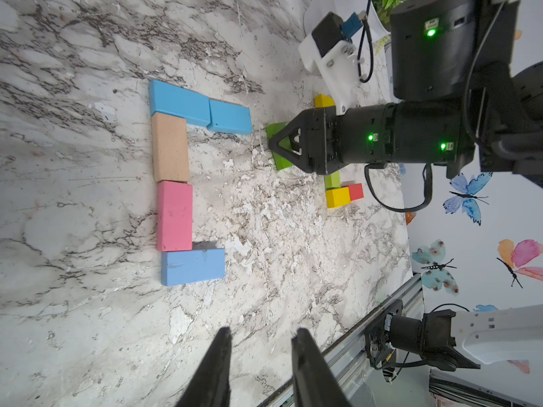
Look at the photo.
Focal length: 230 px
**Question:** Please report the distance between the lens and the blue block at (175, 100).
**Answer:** About 0.226 m.

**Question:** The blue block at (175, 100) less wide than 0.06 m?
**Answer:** Yes.

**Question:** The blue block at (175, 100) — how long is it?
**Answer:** About 0.060 m.

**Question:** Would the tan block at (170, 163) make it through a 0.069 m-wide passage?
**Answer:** Yes.

